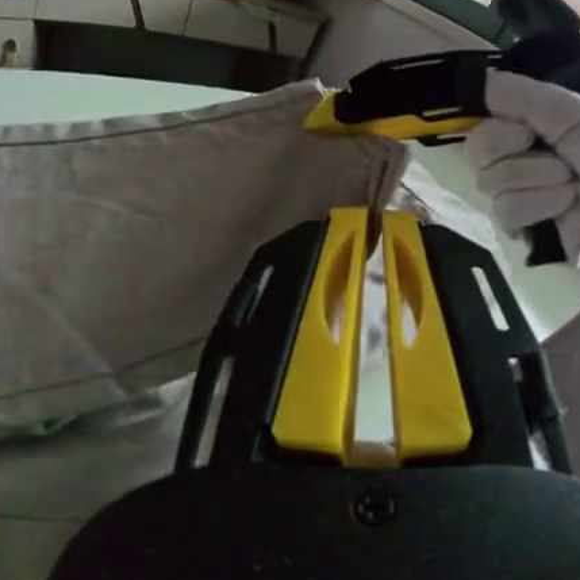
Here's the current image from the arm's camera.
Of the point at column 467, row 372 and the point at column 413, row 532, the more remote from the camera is the point at column 467, row 372.
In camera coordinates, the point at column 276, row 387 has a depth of 76 mm.
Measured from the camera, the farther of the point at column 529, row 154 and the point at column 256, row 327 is the point at column 529, row 154.
